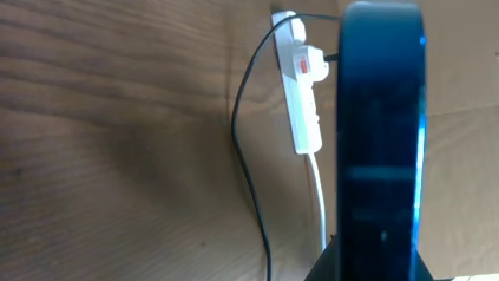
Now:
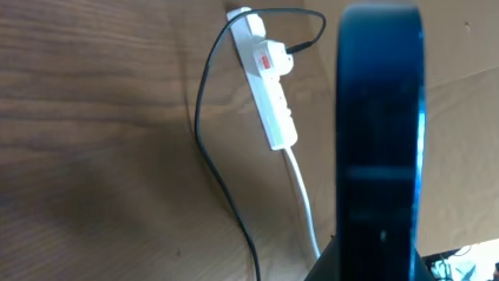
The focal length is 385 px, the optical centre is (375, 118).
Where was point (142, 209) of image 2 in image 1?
[177, 195]
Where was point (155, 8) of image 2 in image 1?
[211, 2]
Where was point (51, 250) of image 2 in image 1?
[95, 223]
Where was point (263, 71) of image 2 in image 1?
[299, 75]
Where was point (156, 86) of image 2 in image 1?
[203, 77]
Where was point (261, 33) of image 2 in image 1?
[301, 38]
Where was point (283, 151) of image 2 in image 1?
[306, 156]
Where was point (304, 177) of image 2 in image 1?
[322, 185]
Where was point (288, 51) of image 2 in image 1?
[325, 59]
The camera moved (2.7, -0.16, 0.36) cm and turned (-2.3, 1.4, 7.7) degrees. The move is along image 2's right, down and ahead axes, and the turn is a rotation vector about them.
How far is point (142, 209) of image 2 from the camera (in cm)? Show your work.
Same point in image 1: (177, 195)
Lens distortion: small
Without the rotation = (177, 195) rotated by (2.3, -1.4, -7.7) degrees = (178, 206)
Parallax in x = 178 - 142 = 36 px
Pixels from centre = 178 - 375 = -197 px
Depth = (focal length * move right - pixels from centre * move ahead) / parallax = (385 * 2.7 - (-197) * 0.36) / 36 = (1039.5 - (-70.92)) / 36 = 1110.42 / 36 = 30.8 cm
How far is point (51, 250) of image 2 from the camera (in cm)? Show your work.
Same point in image 1: (95, 223)
Lens distortion: too large to triangulate
Depth by eye: about 22.7 cm
